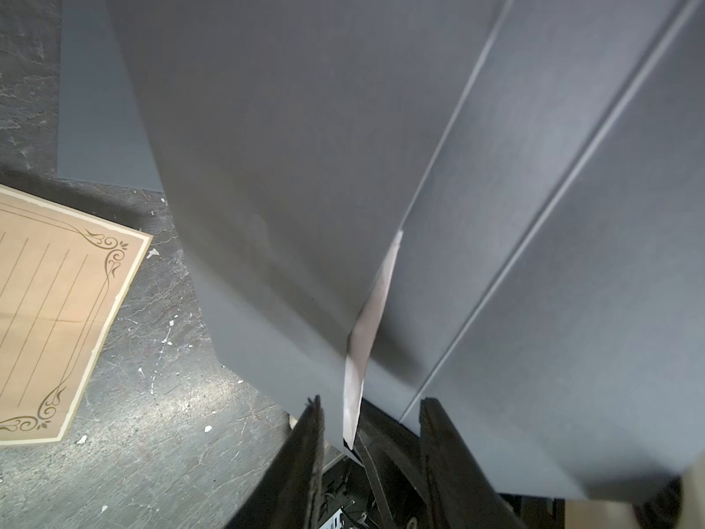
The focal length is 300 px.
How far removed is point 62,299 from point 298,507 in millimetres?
319

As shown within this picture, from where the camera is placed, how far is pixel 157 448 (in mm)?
339

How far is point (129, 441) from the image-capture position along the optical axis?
32.2 cm

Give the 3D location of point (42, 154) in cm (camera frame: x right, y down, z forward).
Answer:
(-25.7, -8.6, 26.1)

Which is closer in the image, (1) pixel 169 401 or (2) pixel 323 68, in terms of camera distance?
(2) pixel 323 68

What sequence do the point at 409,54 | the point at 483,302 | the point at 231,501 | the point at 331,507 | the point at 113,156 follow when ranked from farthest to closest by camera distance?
the point at 331,507
the point at 231,501
the point at 113,156
the point at 483,302
the point at 409,54

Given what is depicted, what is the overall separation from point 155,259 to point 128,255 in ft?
0.10

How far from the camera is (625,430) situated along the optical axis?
6.5cm

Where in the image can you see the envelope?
(271, 159)

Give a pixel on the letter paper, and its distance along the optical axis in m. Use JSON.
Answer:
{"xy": [374, 303], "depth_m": 0.083}

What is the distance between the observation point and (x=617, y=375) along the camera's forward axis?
58 millimetres

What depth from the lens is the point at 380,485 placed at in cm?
13.6

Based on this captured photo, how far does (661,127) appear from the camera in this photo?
0.115 feet

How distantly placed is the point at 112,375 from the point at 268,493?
0.33 meters

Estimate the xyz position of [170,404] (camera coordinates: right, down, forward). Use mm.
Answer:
(-197, 142, 343)

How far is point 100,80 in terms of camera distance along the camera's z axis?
27.8 centimetres

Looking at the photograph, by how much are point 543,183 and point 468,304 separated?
0.03m

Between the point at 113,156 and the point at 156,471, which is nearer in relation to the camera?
the point at 113,156

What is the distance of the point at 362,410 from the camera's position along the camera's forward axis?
0.13 m
